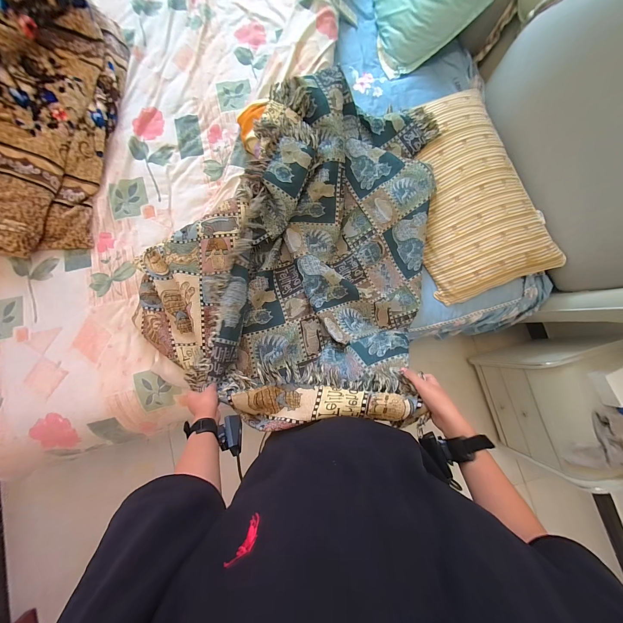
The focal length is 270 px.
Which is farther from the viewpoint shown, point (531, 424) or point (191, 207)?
point (531, 424)

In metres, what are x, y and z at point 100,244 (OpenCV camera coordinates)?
(-0.653, -0.208, 0.834)

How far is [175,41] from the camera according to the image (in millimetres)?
949

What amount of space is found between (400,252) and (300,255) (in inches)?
12.93

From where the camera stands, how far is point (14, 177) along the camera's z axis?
30.49 inches

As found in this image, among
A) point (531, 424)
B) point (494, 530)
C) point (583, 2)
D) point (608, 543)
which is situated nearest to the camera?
point (494, 530)

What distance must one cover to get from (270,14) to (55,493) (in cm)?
204.4

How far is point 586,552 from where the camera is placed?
0.274 meters

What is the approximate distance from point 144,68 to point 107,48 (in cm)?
11.0

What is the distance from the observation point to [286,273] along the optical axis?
2.686ft

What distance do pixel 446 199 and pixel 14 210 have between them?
49.77 inches

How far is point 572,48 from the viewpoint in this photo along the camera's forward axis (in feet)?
2.294

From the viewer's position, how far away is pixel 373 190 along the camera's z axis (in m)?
0.831

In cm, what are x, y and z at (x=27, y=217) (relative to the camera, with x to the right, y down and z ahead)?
(-80.8, -26.8, 76.8)

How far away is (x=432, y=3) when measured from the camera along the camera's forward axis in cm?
87.2

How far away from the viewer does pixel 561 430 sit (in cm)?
91.9

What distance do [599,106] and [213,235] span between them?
3.446 ft

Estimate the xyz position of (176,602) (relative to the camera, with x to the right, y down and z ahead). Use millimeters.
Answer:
(-80, 173, 161)

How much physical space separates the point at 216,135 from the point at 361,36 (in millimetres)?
689

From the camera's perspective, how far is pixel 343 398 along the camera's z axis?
53.3 centimetres

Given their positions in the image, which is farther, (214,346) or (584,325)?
(584,325)

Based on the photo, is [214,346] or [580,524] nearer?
[214,346]

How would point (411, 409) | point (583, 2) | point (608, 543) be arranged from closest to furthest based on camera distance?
point (411, 409) < point (583, 2) < point (608, 543)
